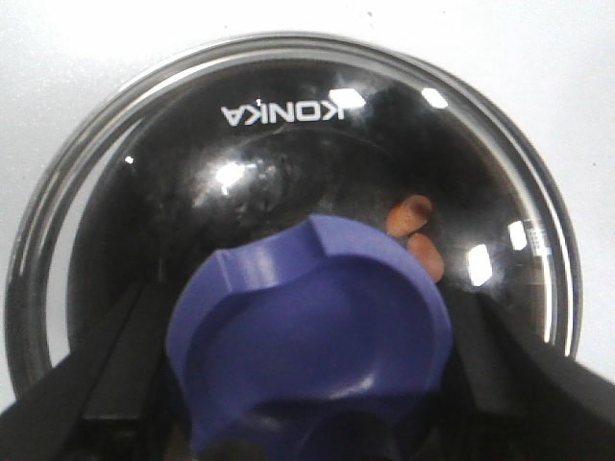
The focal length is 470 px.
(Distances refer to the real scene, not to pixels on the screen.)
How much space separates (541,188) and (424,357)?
9.2cm

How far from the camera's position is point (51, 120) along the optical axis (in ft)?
0.726

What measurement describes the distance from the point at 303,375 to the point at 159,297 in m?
0.034

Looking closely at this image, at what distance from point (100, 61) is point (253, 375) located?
0.191m

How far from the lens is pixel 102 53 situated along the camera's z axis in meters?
0.223

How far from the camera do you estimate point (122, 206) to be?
158mm

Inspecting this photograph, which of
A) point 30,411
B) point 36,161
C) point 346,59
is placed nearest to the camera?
point 30,411

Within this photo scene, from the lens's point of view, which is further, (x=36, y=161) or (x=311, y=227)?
(x=36, y=161)

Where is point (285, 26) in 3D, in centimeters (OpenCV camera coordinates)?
(-1.1, -9.1, 23.4)

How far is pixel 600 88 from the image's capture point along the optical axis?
253mm

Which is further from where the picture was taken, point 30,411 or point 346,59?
point 346,59

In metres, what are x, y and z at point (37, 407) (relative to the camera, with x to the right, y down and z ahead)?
(-0.039, 0.029, 0.070)

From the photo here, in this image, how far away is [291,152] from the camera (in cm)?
17.0

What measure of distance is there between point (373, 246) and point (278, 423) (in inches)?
1.43

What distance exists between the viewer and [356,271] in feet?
0.272

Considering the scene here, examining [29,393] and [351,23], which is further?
[351,23]

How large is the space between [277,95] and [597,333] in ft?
0.723

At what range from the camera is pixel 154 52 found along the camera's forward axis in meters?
0.226

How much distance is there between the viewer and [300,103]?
0.531ft

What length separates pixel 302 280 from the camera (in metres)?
0.083

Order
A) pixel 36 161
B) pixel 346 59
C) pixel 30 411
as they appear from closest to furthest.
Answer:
pixel 30 411, pixel 346 59, pixel 36 161

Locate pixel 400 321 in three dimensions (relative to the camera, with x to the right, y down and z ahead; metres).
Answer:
(0.017, 0.020, 0.087)

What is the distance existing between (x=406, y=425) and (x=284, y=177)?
10.1 centimetres
